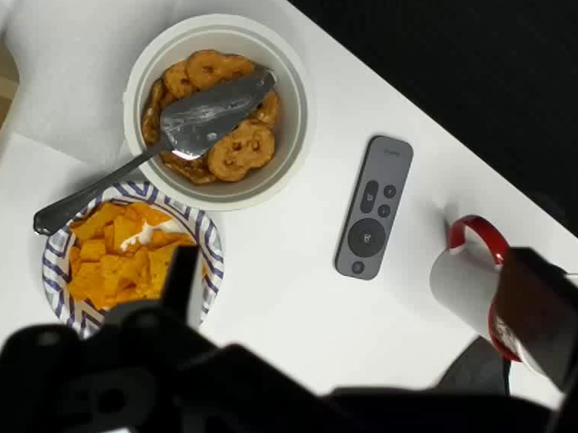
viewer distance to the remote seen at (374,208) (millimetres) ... 563
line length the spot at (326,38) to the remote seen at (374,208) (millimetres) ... 172
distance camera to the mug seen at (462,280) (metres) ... 0.553
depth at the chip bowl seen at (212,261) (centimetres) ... 51.3
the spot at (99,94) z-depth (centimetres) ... 46.7
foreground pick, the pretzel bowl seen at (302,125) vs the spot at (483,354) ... pretzel bowl seen at (302,125)
